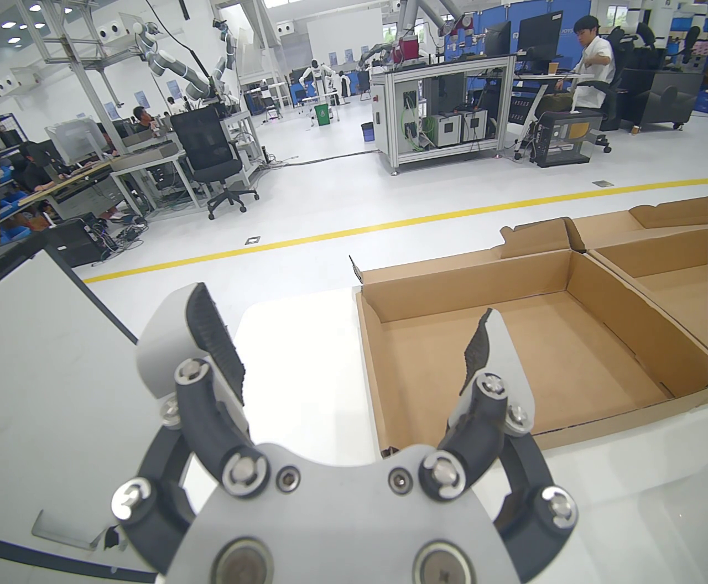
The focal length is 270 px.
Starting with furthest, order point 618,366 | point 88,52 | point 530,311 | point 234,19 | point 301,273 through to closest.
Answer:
point 234,19, point 88,52, point 301,273, point 530,311, point 618,366

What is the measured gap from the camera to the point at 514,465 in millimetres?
72

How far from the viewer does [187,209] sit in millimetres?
3297

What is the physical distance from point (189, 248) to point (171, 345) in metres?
2.838

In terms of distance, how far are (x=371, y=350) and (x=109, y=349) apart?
20.44 inches

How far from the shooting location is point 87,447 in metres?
0.416

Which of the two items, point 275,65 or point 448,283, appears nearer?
point 448,283

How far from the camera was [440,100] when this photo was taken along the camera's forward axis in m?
2.847

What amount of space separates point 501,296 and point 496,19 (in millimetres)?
3919

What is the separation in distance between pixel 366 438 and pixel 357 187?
2867 millimetres

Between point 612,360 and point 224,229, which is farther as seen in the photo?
point 224,229

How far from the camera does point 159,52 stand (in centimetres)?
232.4

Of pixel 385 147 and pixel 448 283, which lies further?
pixel 385 147

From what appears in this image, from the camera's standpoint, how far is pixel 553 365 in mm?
303

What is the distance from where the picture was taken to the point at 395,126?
8.704 feet

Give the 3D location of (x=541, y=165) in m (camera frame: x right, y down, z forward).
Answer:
(1.949, -1.293, 2.514)

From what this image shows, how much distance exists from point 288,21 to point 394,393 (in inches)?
294.92

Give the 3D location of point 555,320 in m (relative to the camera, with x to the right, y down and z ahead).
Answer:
(0.288, 0.034, 0.352)

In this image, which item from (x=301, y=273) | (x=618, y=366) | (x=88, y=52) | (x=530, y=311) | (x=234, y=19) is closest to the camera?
(x=618, y=366)

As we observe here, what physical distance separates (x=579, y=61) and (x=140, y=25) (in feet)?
14.719

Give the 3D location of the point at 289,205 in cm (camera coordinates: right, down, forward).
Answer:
(-59.7, -96.1, 279.7)

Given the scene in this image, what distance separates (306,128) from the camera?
5.379 metres

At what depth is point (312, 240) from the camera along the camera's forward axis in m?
2.159
